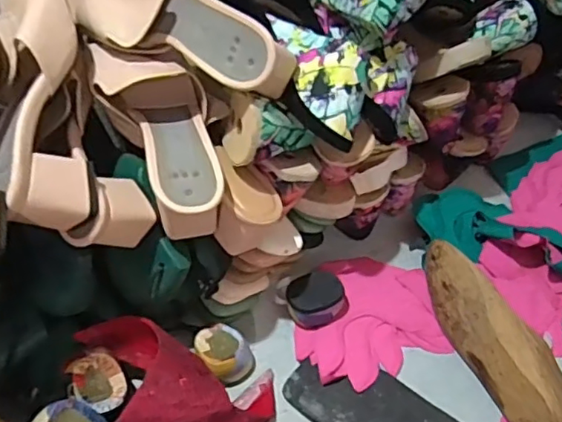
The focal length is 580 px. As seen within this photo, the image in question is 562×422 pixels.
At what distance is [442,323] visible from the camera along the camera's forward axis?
0.617 m

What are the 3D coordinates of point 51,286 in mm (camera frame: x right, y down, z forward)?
(-197, 69, 545)

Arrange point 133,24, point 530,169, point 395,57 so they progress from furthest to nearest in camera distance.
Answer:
point 530,169
point 395,57
point 133,24

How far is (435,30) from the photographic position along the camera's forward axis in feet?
2.208

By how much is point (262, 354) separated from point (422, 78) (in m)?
0.342

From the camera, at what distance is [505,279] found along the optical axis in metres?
0.647

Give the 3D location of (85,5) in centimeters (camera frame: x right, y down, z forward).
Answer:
(-16.7, -17.8, 56.7)

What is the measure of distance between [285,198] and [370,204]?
11.9cm

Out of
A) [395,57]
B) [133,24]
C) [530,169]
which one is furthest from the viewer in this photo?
[530,169]

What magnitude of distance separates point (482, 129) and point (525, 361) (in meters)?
0.304

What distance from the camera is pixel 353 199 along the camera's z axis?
2.078 ft

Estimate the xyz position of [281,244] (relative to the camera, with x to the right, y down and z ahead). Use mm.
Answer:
(3, 35, 601)

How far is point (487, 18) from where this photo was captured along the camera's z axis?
65.8cm

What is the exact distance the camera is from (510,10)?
653 mm

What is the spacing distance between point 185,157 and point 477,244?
363 millimetres

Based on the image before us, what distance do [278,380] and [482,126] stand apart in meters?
0.392

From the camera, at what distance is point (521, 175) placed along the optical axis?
778mm

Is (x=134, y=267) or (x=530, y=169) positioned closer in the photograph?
(x=134, y=267)

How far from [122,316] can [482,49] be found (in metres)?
0.446

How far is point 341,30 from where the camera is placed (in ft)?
2.038

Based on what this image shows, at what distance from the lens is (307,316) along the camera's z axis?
61.5cm

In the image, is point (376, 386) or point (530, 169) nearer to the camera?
point (376, 386)

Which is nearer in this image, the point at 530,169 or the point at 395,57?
the point at 395,57
